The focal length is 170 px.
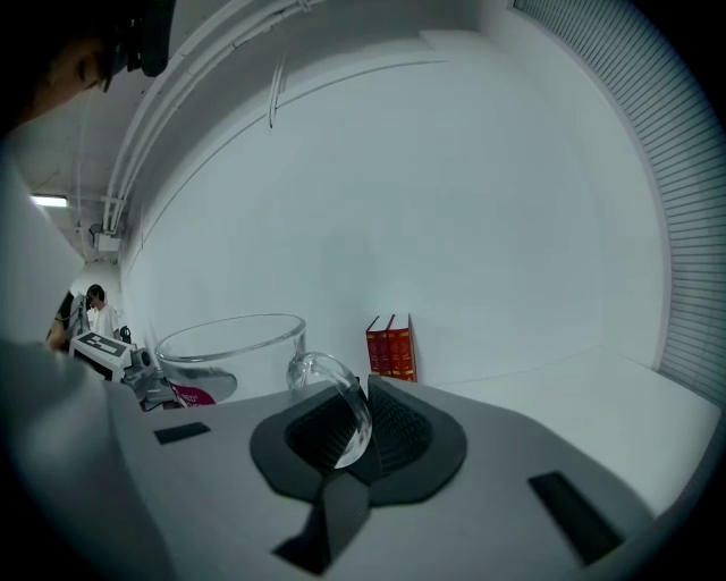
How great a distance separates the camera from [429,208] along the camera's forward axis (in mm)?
483

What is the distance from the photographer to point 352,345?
58.4cm

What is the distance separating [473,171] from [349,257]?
0.503m

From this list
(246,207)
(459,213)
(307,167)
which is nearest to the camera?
(459,213)

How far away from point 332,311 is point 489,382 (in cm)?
59.4

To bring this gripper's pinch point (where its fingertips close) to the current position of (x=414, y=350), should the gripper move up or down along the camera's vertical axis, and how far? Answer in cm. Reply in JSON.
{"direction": "down", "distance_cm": 13.8}

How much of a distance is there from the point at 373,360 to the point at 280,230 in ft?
1.901

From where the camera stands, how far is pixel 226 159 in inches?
27.01

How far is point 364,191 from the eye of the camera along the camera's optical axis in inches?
20.72

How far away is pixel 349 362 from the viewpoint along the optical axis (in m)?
0.592

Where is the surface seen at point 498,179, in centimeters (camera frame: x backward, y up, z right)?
(-41.4, 36.7, 44.2)

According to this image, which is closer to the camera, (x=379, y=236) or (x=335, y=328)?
(x=379, y=236)

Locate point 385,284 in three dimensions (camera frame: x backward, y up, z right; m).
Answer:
(-0.539, 0.024, 0.069)

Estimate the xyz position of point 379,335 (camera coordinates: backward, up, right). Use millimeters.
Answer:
(-385, -100, 37)

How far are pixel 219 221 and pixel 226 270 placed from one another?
27.6 centimetres

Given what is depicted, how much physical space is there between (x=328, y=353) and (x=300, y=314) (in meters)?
0.180

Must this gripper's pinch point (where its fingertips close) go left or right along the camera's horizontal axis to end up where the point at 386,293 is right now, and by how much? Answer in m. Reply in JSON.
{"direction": "right", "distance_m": 0.080}

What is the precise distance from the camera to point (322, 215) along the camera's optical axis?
1.868 feet

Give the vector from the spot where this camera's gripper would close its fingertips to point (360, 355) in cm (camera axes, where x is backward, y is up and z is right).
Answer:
(-47.4, -17.1, -0.4)

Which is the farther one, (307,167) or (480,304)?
(307,167)

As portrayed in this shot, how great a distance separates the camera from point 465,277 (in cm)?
47.8

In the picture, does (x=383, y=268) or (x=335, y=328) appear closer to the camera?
(x=383, y=268)

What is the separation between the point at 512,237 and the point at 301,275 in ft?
2.391

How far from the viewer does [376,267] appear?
0.541m

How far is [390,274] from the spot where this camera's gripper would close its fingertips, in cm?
44.9

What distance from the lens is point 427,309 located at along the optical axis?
20.29 inches

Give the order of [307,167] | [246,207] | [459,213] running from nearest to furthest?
[459,213] < [307,167] < [246,207]
